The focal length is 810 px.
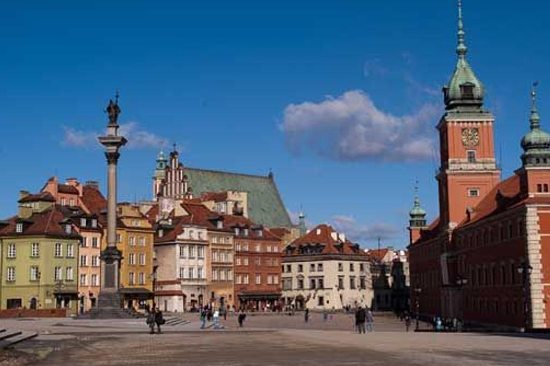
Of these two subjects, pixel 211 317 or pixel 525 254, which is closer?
pixel 525 254

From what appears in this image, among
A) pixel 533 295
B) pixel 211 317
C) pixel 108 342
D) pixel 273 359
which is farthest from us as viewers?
pixel 211 317

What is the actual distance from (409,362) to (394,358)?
2.05 metres

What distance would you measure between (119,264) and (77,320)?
6211 mm

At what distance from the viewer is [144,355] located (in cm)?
3095

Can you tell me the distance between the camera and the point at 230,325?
224 feet

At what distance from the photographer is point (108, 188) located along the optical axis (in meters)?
65.4

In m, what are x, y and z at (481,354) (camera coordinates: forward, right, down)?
(29.31, 7.41, 6.16)

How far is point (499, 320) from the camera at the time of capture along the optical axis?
67936 millimetres

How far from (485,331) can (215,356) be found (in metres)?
31.7

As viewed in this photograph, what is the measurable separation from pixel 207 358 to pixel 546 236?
121ft

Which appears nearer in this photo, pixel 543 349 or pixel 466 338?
pixel 543 349

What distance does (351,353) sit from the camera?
102 ft

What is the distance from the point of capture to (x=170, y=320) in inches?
2667

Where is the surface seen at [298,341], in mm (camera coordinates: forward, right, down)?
(40516, 1186, 7888)

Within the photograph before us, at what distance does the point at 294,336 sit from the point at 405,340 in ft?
24.8

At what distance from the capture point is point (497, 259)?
6840 centimetres

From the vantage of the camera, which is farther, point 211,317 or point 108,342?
point 211,317

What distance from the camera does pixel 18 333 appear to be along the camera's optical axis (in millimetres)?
42131

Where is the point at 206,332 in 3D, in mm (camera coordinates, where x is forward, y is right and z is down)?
(51592, -4335, 9536)

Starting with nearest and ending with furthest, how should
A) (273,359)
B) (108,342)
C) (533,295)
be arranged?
(273,359) < (108,342) < (533,295)

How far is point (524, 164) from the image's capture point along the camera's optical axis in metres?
61.4

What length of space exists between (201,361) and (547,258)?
37907mm
